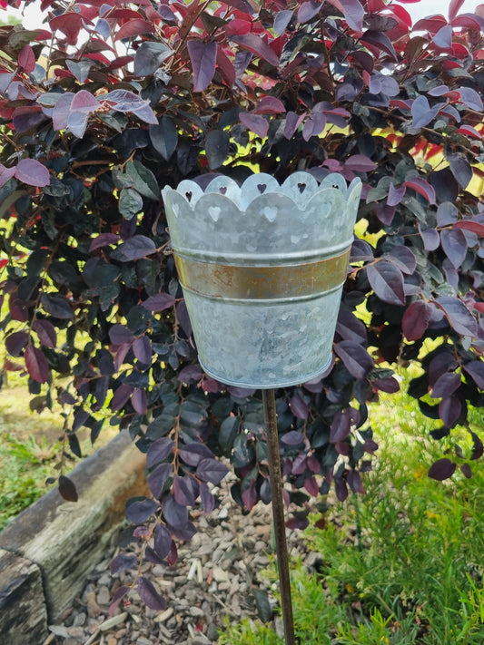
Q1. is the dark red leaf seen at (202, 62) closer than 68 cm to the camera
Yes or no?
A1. yes

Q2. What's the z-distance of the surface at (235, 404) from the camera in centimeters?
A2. 67.9 cm

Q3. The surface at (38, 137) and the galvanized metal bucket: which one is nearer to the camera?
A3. the galvanized metal bucket

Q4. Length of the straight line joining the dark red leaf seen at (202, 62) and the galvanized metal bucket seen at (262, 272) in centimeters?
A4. 17.6 cm

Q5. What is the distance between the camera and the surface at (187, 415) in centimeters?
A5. 63.6 cm

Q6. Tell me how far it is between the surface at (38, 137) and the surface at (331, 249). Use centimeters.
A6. 27.5 cm

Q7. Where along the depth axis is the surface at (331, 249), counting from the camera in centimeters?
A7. 41.5 cm

